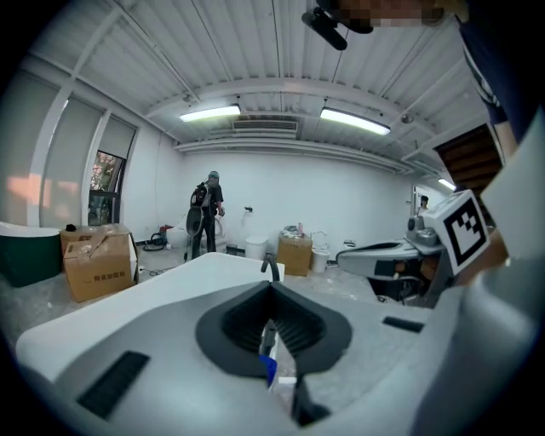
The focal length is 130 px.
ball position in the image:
No ball visible
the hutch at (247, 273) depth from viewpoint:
Not in frame
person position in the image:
(208, 214)
